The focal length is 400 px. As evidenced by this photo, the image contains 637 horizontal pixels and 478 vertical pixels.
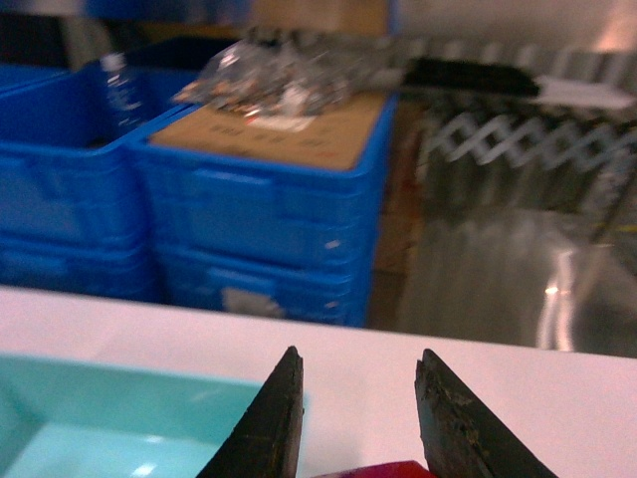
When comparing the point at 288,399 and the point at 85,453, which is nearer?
the point at 288,399

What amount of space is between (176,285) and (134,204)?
0.149 meters

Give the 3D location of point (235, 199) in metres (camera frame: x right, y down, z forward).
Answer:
(-0.117, -0.063, 0.522)

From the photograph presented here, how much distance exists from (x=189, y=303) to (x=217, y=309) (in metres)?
0.051

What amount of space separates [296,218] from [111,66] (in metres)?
0.545

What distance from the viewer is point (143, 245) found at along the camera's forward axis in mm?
603

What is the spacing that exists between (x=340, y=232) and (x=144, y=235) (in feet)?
0.996

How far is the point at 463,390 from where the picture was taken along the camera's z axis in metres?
0.081

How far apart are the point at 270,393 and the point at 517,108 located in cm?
150.0

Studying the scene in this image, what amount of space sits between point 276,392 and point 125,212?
0.556 m

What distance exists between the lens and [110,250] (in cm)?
58.0

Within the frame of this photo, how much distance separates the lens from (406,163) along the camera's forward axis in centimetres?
98.6

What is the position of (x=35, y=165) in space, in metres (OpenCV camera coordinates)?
(-0.368, -0.105, 0.507)

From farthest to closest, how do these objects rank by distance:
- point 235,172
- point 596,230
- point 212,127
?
point 596,230 → point 212,127 → point 235,172

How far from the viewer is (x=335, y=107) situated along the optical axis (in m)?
0.707

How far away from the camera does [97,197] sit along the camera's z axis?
0.530 m

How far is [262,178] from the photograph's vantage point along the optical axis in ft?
1.607

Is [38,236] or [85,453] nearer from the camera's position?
[85,453]

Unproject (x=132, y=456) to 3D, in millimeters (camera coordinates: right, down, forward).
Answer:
(-187, 204, 389)

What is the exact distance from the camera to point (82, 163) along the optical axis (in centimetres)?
49.8

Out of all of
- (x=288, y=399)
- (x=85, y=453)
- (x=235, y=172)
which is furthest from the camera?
(x=235, y=172)

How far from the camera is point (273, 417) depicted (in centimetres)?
7.3

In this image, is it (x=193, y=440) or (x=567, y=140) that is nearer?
(x=193, y=440)
